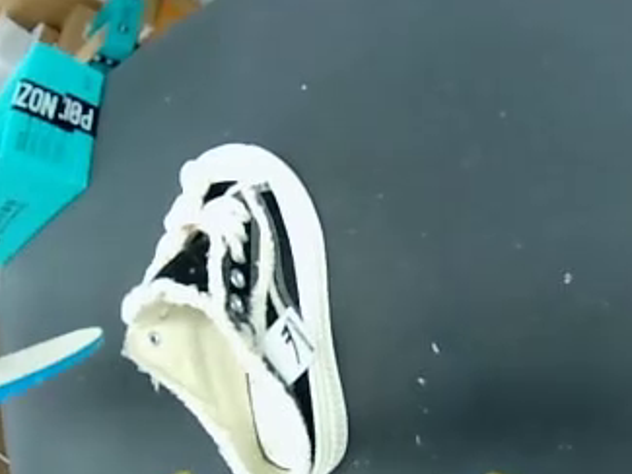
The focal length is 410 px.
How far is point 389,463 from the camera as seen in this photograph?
235 mm

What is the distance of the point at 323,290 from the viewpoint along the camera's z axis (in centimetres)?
28.6

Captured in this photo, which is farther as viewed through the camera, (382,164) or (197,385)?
(382,164)

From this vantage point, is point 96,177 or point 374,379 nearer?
point 374,379

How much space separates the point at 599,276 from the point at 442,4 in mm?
264

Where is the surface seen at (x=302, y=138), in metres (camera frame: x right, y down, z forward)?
(-0.012, -0.083, 0.336)

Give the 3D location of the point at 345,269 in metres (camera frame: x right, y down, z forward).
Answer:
(0.021, 0.023, 0.288)

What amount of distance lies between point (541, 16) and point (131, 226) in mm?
449

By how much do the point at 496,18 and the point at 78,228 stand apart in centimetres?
53.0

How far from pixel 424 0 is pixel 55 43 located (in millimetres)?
2032

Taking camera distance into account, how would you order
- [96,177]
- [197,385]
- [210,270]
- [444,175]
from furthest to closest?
[96,177] > [444,175] > [197,385] > [210,270]

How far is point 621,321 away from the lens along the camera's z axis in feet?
0.637

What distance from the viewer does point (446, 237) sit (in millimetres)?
260

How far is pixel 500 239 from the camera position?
24.3cm

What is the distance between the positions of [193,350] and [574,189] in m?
0.277

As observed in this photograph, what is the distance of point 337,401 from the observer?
0.253m

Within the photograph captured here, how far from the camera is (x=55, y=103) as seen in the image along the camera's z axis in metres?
0.465

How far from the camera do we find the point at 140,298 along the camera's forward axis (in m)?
0.197

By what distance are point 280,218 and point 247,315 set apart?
0.270 feet

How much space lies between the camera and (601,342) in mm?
197

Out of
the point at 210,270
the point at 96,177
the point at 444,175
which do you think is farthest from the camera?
the point at 96,177

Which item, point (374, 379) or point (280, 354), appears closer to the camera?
point (280, 354)

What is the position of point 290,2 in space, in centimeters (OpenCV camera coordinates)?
(-3.0, -26.4, 40.0)
